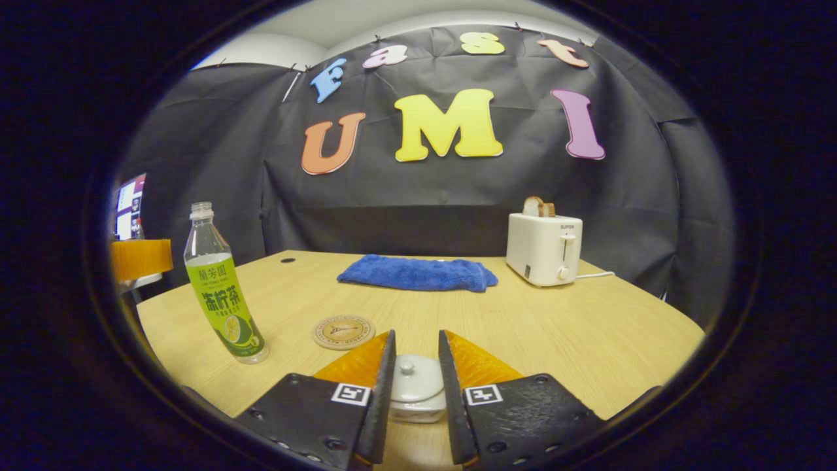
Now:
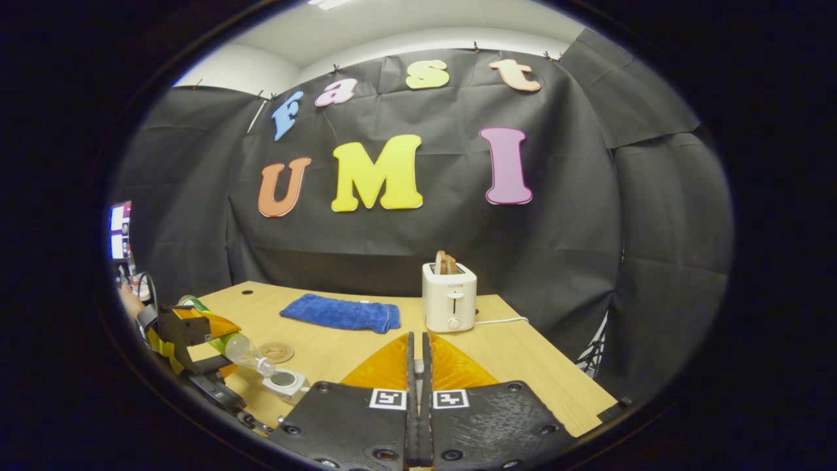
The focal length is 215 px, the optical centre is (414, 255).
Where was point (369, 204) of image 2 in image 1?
[441, 152]
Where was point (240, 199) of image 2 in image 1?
[279, 161]
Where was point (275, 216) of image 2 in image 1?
[324, 173]
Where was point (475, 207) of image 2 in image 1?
[557, 157]
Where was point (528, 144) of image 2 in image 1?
[592, 109]
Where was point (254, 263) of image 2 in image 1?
[294, 230]
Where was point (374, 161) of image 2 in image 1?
[444, 111]
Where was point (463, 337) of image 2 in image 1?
[568, 292]
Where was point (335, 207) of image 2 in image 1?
[400, 156]
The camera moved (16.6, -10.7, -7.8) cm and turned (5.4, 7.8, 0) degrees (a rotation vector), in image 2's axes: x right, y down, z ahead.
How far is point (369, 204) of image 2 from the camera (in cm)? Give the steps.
Same point in image 1: (441, 152)
Lens distortion: too large to triangulate
Depth by eye ≈ 74.7 cm
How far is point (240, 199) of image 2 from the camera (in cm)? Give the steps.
Same point in image 1: (279, 161)
Lens distortion: too large to triangulate
Depth by eye ≈ 85.3 cm
